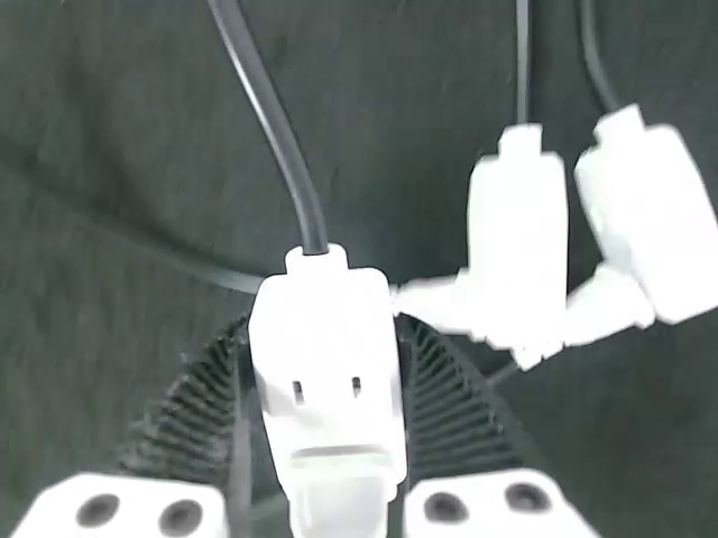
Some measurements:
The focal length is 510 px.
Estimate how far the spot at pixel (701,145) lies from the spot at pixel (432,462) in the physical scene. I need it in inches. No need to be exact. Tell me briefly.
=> Best guess: 5 in.
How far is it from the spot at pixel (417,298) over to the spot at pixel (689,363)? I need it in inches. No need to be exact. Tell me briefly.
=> Approximately 4 in.
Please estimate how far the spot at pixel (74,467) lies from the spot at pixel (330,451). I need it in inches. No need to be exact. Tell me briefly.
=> My estimate is 4 in.
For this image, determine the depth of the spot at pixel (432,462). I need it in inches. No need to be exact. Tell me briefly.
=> It's about 3 in away.
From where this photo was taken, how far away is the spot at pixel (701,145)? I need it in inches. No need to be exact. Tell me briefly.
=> I'd say 6 in.
